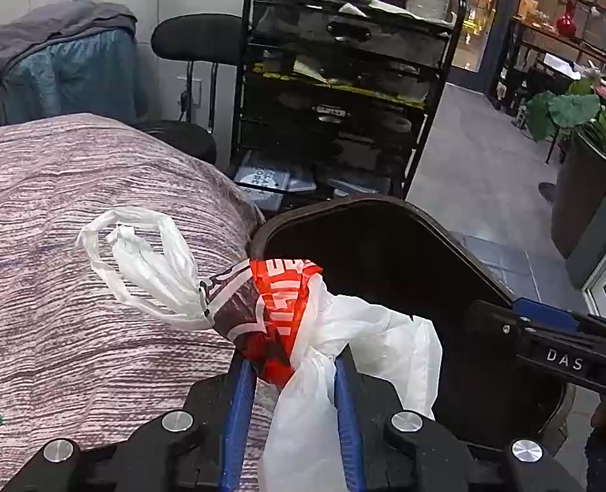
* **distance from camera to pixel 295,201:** 73.3 cm
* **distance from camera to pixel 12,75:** 58.5 cm
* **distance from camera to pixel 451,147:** 245.5 cm
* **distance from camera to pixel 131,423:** 15.6 cm
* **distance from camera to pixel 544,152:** 280.3 cm
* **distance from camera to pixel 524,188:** 220.3 cm
